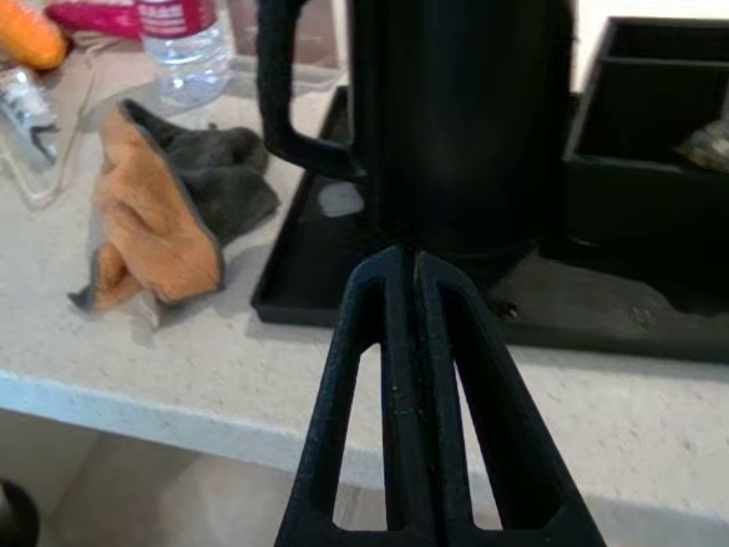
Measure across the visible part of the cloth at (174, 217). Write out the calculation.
Real size ≈ 10.0 cm
Edges: (94, 202), (247, 231)
Apparent size = √((247 - 94)² + (231 - 202)²) = 156 px
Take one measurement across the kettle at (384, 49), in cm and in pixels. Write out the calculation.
Real size ≈ 17.2 cm
Edges: (259, 30), (569, 78)
Apparent size = √((569 - 259)² + (78 - 30)²) = 314 px
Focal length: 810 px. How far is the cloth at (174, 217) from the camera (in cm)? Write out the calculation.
Distance = focal length × real size / apparent size = 810 × 10.0 / 156 = 51.9 cm
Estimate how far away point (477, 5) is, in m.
0.393
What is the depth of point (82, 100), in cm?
68.6
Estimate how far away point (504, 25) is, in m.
0.402
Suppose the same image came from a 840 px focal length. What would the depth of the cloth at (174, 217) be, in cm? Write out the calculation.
Distance = focal length × real size / apparent size = 840 × 10.0 / 156 = 53.8 cm
